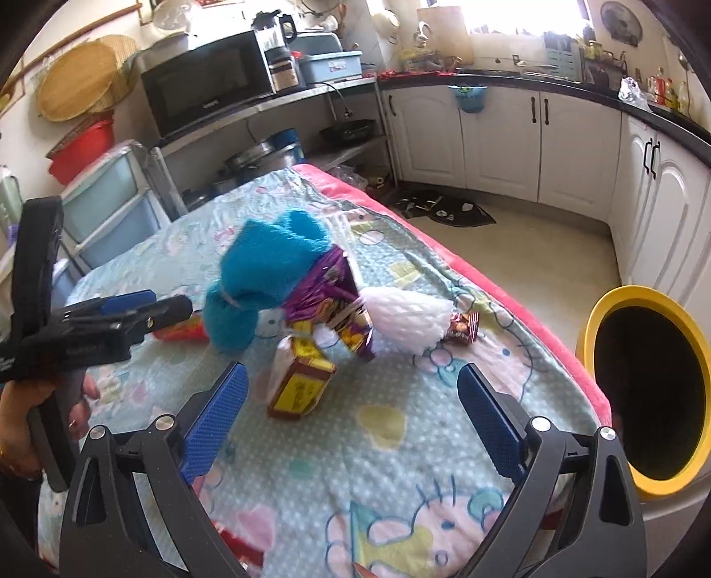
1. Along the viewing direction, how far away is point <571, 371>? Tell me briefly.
The distance between the lens and point <571, 371> is 0.147 m.
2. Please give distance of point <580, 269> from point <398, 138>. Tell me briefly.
A straight line from point <580, 269> to point <398, 138> would be 1.177 m long.
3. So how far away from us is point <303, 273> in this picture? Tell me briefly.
Relative to the camera, point <303, 273> sits at a depth of 0.167 m.
